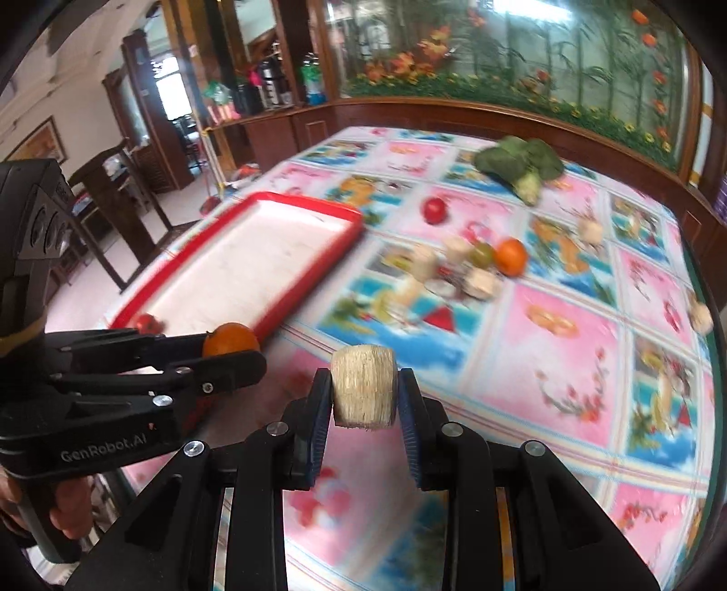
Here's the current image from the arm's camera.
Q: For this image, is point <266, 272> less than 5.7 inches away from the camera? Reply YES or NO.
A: NO
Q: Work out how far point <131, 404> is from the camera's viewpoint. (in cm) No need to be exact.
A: approx. 6 centimetres
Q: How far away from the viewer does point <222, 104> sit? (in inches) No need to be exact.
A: approx. 52 inches
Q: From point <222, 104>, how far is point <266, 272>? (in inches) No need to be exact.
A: approx. 72 inches
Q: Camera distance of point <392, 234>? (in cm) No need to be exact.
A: approx. 30 centimetres
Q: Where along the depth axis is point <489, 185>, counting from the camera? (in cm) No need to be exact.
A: approx. 36 centimetres
